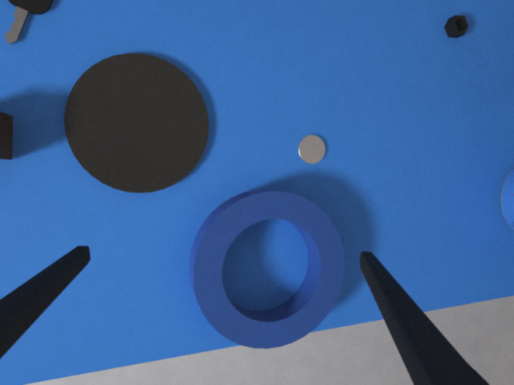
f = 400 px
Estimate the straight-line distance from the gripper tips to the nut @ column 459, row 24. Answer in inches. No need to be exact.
Around 13 in, I'd say.
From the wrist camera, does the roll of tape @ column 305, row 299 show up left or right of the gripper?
It's right for the roll of tape @ column 305, row 299.
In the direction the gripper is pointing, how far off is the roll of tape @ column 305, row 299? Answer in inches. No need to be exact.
Close to 6 in.
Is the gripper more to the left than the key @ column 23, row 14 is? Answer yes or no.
No
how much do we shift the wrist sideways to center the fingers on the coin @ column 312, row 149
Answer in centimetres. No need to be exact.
Roughly 5 cm to the right.
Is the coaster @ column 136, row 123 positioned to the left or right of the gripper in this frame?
Pretty sure it's left.
